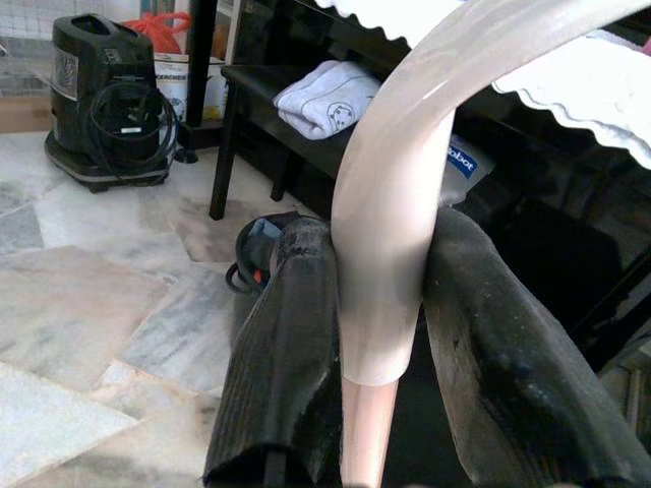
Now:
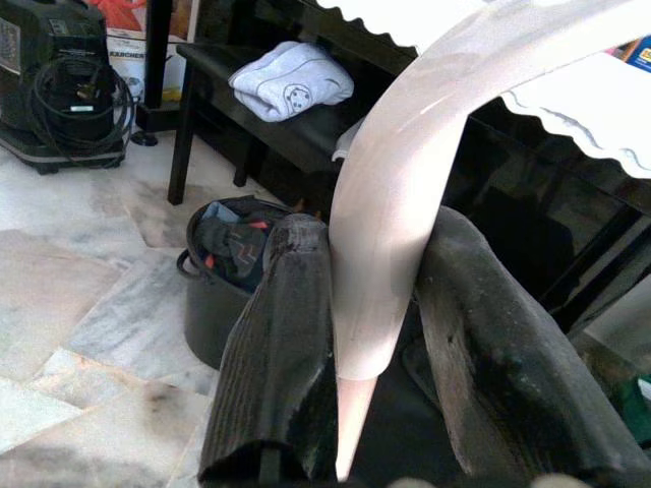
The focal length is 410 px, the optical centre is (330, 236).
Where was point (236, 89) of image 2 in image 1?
[280, 109]
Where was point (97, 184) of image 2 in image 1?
[143, 201]
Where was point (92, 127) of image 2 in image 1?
[140, 147]
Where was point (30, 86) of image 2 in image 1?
[86, 111]
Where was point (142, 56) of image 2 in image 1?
[185, 78]
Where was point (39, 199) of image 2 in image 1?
[91, 217]
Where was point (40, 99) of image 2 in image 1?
[95, 122]
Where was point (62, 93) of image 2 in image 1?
[115, 116]
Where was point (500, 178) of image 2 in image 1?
[541, 188]
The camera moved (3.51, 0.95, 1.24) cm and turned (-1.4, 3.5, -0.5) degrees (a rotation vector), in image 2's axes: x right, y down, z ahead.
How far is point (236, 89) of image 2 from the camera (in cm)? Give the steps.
Match in image 1: (280, 109)
Lens distortion: small
Without the rotation = (280, 109) rotated by (1.4, -3.5, 0.5) degrees = (255, 96)
Shift in x = 255 - 236 = 19 px
Pixels from centre = 255 - 330 = -75 px
Depth = (focal length * move right - pixels from centre * move ahead) / shift = (410 * 3.51 - (-75) * 1.24) / 19 = (1439.1 - (-93)) / 19 = 1532.1 / 19 = 80.6 cm
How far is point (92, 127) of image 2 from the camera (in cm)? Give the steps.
Match in image 1: (140, 147)
Lens distortion: small
Without the rotation = (140, 147) rotated by (1.4, -3.5, 0.5) degrees = (108, 132)
Shift in x = 108 - 92 = 16 px
Pixels from centre = 108 - 330 = -222 px
Depth = (focal length * move right - pixels from centre * move ahead) / shift = (410 * 3.51 - (-222) * 1.24) / 16 = (1439.1 - (-275.28)) / 16 = 1714.38 / 16 = 107.1 cm
